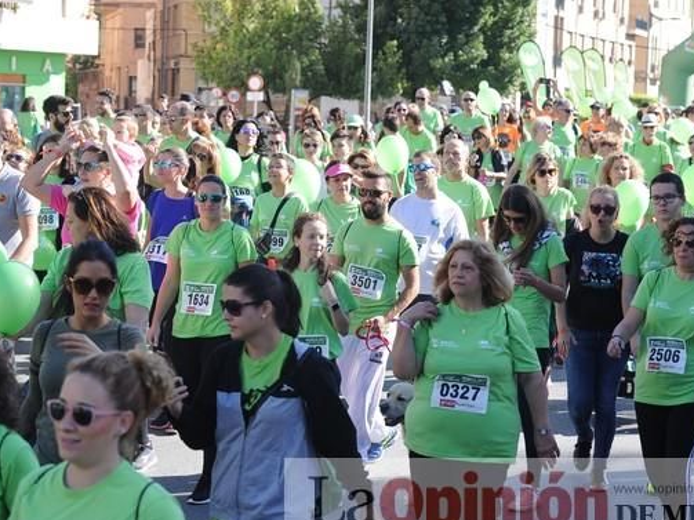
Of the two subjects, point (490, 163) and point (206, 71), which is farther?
point (206, 71)

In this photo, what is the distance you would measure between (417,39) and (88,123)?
118 feet

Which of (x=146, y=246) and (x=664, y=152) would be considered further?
(x=664, y=152)

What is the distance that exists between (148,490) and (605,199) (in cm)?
508

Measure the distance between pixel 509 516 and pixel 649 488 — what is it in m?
0.74

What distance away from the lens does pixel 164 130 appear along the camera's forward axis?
64.3 ft

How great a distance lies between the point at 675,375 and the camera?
736 centimetres

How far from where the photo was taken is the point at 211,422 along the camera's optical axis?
528 cm

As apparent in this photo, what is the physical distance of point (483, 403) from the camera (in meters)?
6.02

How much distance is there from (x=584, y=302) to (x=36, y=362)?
3704 mm

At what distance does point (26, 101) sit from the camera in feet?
61.9

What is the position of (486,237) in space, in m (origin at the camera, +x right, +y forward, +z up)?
(0.99, 11.32, 0.16)

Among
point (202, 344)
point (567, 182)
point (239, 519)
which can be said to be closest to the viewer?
point (239, 519)

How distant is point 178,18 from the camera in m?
76.7

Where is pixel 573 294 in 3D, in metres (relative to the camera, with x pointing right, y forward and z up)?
(1.23, 8.67, -0.19)

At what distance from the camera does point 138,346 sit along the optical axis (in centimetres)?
557

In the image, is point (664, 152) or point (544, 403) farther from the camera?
point (664, 152)

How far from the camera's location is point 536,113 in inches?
849

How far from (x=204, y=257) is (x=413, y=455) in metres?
3.07

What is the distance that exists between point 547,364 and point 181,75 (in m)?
68.4

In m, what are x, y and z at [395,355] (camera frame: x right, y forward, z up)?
(0.19, 6.20, -0.37)

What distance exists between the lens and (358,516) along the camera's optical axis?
806cm

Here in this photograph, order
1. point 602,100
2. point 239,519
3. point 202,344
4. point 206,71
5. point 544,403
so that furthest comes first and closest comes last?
point 206,71
point 602,100
point 202,344
point 544,403
point 239,519
